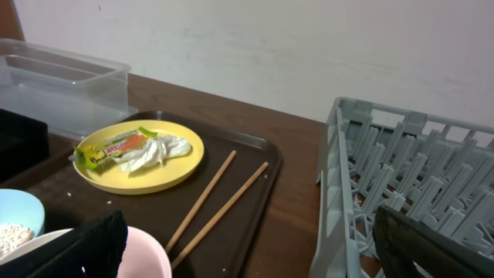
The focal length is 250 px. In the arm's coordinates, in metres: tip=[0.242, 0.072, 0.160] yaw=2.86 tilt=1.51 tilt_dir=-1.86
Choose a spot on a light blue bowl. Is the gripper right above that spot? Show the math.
Light blue bowl: pixel (19, 206)
Where the gripper would land: below the picture
Gap right in the picture ≈ -0.214 m
Gap up in the picture ≈ 0.117 m
Picture right, in the arm's axes = (cos(yaw), sin(yaw)) = (cos(2.86), sin(2.86)) = (-0.961, 0.278)
Picture up, in the arm's axes = (-sin(yaw), cos(yaw)) = (-0.278, -0.961)
Move = gap right × picture right + gap up × picture up = -0.214 × (-0.961, 0.278) + 0.117 × (-0.278, -0.961) = (0.173, -0.172) m
New position = tip + move = (0.242, 0.072) + (0.173, -0.172) = (0.415, -0.100) m
Length of the move = √(0.173² + (-0.172)²) = 0.244 m
Lined up (within 0.02 m)? 0.244 ≥ 0.02, so no
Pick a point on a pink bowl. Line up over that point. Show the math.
Pink bowl: pixel (150, 259)
Where the gripper would land: below the picture
Gap right in the picture ≈ -0.068 m
Gap up in the picture ≈ 0.068 m
Picture right, in the arm's axes = (cos(yaw), sin(yaw)) = (cos(2.86), sin(2.86)) = (-0.961, 0.278)
Picture up, in the arm's axes = (-sin(yaw), cos(yaw)) = (-0.278, -0.961)
Move = gap right × picture right + gap up × picture up = -0.068 × (-0.961, 0.278) + 0.068 × (-0.278, -0.961) = (0.046, -0.084) m
New position = tip + move = (0.242, 0.072) + (0.046, -0.084) = (0.288, -0.012) m
Length of the move = √(0.046² + (-0.084)²) = 0.096 m
Lined up already (within 0.02 m)? 0.096 ≥ 0.02, so no
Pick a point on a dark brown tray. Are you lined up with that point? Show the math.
Dark brown tray: pixel (258, 150)
Where the gripper would land: below the picture
Gap right in the picture ≈ 0.039 m
Gap up in the picture ≈ 0.323 m
Picture right, in the arm's axes = (cos(yaw), sin(yaw)) = (cos(2.86), sin(2.86)) = (-0.961, 0.278)
Picture up, in the arm's axes = (-sin(yaw), cos(yaw)) = (-0.278, -0.961)
Move = gap right × picture right + gap up × picture up = 0.039 × (-0.961, 0.278) + 0.323 × (-0.278, -0.961) = (-0.127, -0.300) m
New position = tip + move = (0.242, 0.072) + (-0.127, -0.300) = (0.115, -0.228) m
Length of the move = √((-0.127)² + (-0.300)²) = 0.326 m
Lined up (within 0.02 m)? 0.326 ≥ 0.02, so no
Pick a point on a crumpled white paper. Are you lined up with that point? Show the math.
Crumpled white paper: pixel (160, 150)
Where the gripper would land: below the picture
Gap right in the picture ≈ -0.115 m
Gap up in the picture ≈ 0.254 m
Picture right, in the arm's axes = (cos(yaw), sin(yaw)) = (cos(2.86), sin(2.86)) = (-0.961, 0.278)
Picture up, in the arm's axes = (-sin(yaw), cos(yaw)) = (-0.278, -0.961)
Move = gap right × picture right + gap up × picture up = -0.115 × (-0.961, 0.278) + 0.254 × (-0.278, -0.961) = (0.040, -0.276) m
New position = tip + move = (0.242, 0.072) + (0.040, -0.276) = (0.282, -0.204) m
Length of the move = √(0.040² + (-0.276)²) = 0.279 m
Lined up (within 0.02 m)? 0.279 ≥ 0.02, so no
